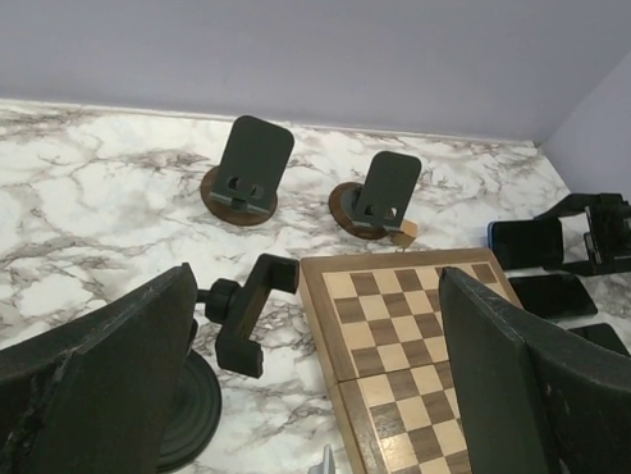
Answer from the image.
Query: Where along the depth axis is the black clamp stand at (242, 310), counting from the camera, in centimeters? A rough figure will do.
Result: About 28 cm.
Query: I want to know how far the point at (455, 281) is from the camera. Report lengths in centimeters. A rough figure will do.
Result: About 13 cm.
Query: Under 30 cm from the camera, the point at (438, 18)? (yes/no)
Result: No.
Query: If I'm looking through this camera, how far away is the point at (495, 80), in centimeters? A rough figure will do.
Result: About 79 cm.
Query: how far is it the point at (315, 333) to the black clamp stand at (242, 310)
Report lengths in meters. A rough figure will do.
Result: About 0.26 m.
